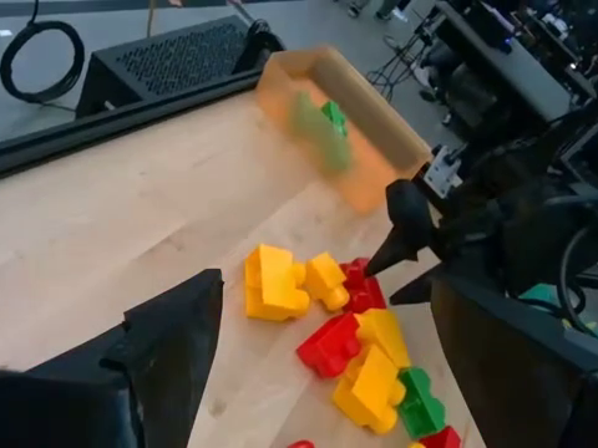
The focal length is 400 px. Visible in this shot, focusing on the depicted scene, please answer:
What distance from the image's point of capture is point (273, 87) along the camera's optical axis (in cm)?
54.8

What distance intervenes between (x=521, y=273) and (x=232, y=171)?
0.313 m

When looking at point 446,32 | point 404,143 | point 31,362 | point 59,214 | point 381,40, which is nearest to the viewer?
point 31,362

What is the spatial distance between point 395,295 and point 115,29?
188.3 centimetres

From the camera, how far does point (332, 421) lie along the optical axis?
1.209 ft

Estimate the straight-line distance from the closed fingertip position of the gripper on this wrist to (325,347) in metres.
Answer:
0.284

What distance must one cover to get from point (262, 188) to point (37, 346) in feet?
0.936

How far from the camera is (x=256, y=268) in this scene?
1.274ft

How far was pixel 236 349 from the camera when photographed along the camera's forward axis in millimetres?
353

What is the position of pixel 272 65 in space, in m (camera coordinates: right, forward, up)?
(-0.036, 0.535, 0.210)

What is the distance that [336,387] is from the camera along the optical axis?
15.29 inches

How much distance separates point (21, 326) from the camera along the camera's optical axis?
0.885ft

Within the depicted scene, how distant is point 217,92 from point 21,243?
0.987ft

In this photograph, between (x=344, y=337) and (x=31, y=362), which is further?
(x=344, y=337)

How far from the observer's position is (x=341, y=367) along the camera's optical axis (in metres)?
0.385

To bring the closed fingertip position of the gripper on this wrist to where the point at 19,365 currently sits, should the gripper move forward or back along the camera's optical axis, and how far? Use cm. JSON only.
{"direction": "forward", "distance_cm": 14.8}

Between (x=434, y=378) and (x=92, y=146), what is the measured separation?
0.452m

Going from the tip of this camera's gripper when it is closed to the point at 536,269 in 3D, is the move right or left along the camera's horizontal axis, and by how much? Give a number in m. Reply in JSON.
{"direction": "right", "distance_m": 0.174}

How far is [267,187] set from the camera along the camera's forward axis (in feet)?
1.617

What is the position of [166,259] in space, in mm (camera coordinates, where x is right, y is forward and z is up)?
(-120, 361, -32)

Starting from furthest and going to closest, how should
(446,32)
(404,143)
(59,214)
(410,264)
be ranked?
(446,32) > (404,143) > (410,264) > (59,214)

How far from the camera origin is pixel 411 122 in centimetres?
319.0

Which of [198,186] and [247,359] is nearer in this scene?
[247,359]

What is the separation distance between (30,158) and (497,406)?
1.206ft

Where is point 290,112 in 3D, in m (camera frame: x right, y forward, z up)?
(-0.011, 0.552, 0.152)

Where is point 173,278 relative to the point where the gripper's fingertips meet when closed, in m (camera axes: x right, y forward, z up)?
(-0.119, 0.245, -0.028)

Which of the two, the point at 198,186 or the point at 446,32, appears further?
the point at 446,32
